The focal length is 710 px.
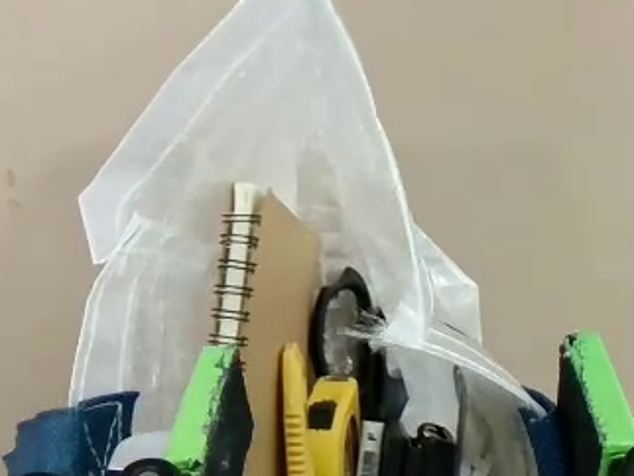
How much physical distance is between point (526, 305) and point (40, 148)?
30.4cm

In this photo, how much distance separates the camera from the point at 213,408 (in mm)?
128

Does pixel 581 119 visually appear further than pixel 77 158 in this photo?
Yes

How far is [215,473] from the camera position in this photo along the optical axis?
117mm

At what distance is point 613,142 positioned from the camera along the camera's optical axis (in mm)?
494

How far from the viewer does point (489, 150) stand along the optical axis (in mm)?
452

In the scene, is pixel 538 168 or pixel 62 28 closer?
pixel 62 28

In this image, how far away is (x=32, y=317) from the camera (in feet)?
1.11

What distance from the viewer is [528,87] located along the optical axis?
18.82 inches

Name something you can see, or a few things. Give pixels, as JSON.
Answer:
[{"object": "notebook", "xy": [266, 345]}]

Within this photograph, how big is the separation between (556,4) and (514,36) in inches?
2.36

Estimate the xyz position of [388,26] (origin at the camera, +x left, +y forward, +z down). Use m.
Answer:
(-0.044, 0.449, -0.138)

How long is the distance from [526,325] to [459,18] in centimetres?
21.6

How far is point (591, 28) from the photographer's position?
0.52 metres

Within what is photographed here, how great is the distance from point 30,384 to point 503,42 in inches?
14.81

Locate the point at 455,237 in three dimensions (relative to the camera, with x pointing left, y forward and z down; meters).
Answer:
(-0.085, 0.429, 0.000)

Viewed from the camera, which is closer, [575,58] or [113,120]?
[113,120]

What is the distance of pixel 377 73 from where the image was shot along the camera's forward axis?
1.435 feet
